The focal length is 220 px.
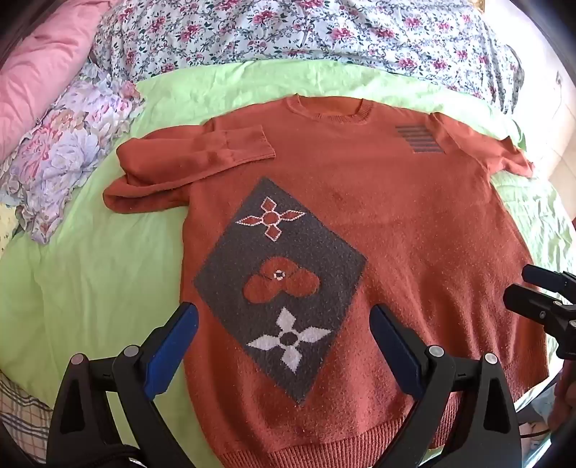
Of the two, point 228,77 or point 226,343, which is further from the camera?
point 228,77

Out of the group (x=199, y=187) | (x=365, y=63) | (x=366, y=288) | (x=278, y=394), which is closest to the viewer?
(x=278, y=394)

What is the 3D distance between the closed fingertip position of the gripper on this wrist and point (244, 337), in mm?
89

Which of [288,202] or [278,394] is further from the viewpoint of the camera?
[288,202]

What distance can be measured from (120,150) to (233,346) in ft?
1.169

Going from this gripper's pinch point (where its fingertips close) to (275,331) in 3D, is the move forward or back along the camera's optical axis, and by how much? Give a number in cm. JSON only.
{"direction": "forward", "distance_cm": 6.3}

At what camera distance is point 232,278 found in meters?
0.222

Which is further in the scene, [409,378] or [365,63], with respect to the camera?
[365,63]

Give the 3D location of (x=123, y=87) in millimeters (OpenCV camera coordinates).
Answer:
(-437, -416, 371)

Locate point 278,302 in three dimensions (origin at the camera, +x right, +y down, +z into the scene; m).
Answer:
(-0.006, 0.060, 0.208)

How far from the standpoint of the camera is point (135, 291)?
0.766 feet

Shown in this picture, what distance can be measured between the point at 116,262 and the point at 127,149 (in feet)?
0.613

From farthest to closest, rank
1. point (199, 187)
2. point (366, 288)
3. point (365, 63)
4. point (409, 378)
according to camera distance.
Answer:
point (365, 63) → point (199, 187) → point (366, 288) → point (409, 378)

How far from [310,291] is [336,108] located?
381mm

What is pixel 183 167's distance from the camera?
0.293 meters

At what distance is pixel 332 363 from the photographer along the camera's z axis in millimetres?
173

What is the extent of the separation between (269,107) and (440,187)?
35.4 centimetres

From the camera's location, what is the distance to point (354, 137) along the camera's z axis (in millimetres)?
348

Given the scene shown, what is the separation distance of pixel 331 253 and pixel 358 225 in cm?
5.0

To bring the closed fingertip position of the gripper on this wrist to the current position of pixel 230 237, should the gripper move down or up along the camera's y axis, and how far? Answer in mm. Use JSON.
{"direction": "up", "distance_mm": 38}

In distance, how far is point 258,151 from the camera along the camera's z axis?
0.315 metres

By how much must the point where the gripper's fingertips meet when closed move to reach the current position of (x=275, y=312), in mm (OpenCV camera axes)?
(-8, 34, 72)

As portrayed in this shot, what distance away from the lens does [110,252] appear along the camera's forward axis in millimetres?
265

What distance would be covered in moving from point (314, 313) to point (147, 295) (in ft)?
0.652

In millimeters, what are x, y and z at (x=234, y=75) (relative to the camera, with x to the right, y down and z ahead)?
(-120, -401, 419)

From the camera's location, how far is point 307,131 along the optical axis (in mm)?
353

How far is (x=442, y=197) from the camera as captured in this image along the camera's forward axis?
0.912 ft
